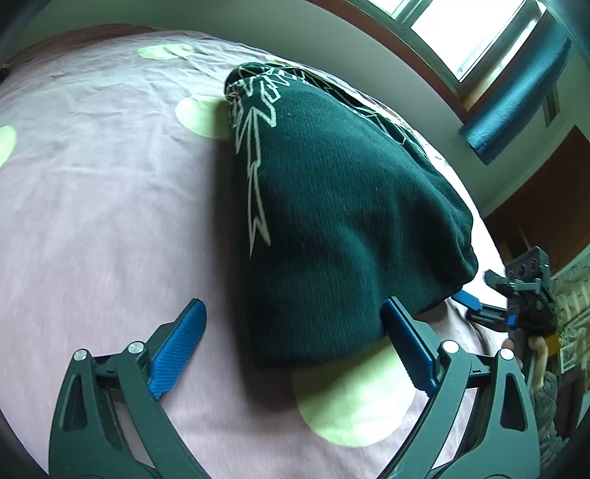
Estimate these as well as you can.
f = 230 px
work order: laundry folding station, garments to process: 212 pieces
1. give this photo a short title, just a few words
gripper reaching for folded clothing
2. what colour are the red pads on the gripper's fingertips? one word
blue
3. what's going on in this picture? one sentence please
a folded dark green garment with pale zigzag lines lies on a pinkish bed cover with light green dots, with gripper fingers in front of it and another gripper off to the right.
4. Quick sanity check: the point at (x=202, y=163) more than 200 millimeters out from the camera? Answer yes or no.
No
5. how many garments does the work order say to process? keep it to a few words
212 pieces
6. Estimate the camera's range to the dark green sweater at (x=342, y=221). In millimeters, please. No need to be exact. Just the number.
95
